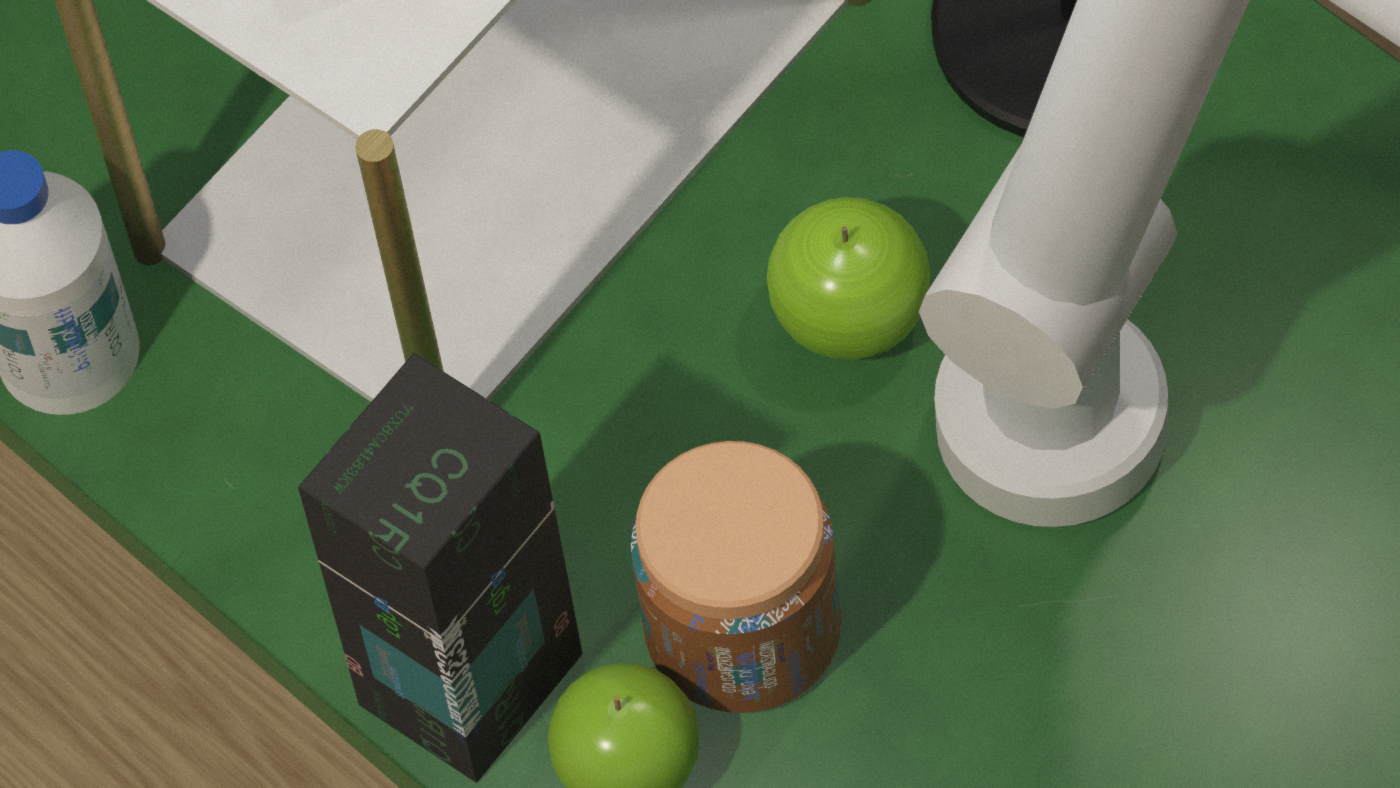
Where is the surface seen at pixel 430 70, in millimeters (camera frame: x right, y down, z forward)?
(-111, -133, 2236)

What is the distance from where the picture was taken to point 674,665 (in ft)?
7.720

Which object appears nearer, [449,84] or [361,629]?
[361,629]

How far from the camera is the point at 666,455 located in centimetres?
244.2

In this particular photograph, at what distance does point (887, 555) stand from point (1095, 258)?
0.235m

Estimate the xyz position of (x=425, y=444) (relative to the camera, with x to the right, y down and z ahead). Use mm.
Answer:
(-112, 21, 2217)

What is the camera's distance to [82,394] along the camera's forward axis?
2.460 m

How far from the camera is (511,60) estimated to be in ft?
8.347

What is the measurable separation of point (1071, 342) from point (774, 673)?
202 mm

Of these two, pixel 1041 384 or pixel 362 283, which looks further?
pixel 362 283

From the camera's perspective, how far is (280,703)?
324.7 cm

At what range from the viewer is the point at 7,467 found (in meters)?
3.338

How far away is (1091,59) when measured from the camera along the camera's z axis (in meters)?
2.089

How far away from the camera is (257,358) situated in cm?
248.1

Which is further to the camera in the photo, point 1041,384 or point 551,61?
point 551,61

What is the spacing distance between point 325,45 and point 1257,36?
503 millimetres

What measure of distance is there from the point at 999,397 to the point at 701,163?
0.222 meters

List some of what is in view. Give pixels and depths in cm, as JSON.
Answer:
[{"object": "box", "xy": [444, 565], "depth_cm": 220.6}]
